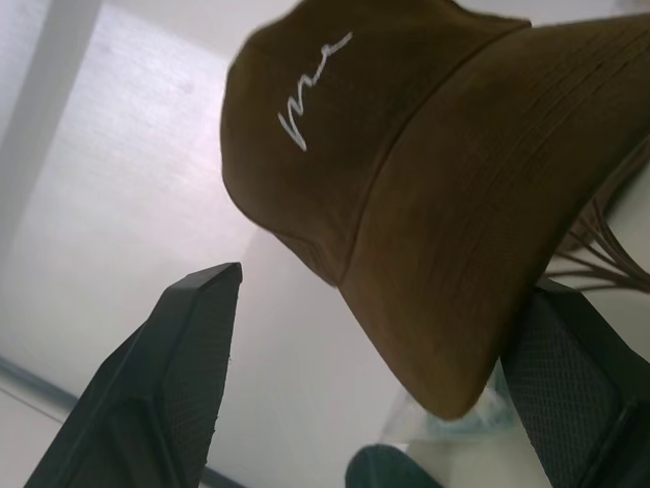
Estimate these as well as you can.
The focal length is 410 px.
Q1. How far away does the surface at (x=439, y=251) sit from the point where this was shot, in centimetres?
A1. approximately 10 cm

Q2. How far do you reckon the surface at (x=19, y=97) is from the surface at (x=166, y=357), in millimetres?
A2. approximately 838 mm

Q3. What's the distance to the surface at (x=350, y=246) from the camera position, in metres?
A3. approximately 0.15 m

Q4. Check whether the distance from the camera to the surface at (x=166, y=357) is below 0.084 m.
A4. yes

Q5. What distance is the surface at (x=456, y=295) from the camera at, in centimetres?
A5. approximately 9 cm

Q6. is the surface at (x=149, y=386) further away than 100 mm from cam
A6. no

